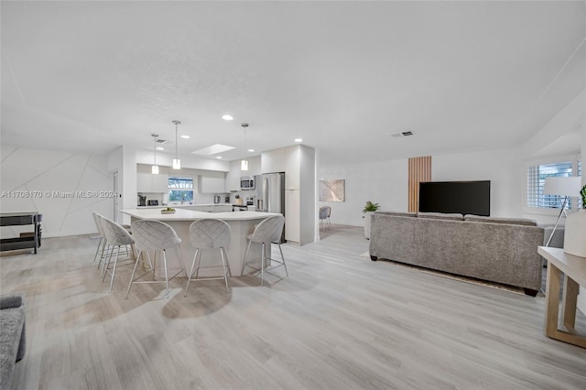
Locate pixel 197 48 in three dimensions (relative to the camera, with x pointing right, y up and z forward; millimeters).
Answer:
(-777, 1186, 1806)

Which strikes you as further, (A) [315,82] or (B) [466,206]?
(B) [466,206]

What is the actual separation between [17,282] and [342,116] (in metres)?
5.07

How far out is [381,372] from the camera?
5.00 ft

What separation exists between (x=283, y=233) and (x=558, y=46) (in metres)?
4.98

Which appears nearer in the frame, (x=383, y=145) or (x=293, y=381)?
(x=293, y=381)

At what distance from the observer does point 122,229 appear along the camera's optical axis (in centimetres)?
280

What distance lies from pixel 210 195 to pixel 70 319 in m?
5.91

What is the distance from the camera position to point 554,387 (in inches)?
55.6

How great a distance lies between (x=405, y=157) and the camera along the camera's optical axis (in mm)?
6984

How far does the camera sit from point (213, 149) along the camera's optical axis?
6023 millimetres

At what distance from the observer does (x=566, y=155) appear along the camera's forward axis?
4316 mm

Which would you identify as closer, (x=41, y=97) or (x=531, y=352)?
(x=531, y=352)

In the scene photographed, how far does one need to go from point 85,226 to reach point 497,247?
957 cm

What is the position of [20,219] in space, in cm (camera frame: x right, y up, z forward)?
(-523, -47, 427)

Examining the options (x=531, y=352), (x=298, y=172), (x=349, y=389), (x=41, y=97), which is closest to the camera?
(x=349, y=389)

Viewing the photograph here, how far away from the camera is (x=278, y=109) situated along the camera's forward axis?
121 inches

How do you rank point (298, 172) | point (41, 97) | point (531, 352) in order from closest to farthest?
point (531, 352) → point (41, 97) → point (298, 172)

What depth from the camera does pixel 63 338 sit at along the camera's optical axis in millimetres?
1863

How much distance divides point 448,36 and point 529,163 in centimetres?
567

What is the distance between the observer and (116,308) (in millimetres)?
2328

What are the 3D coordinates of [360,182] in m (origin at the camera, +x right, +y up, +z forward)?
(2.51, 0.46, 8.30)

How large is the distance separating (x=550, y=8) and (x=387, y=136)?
3162mm
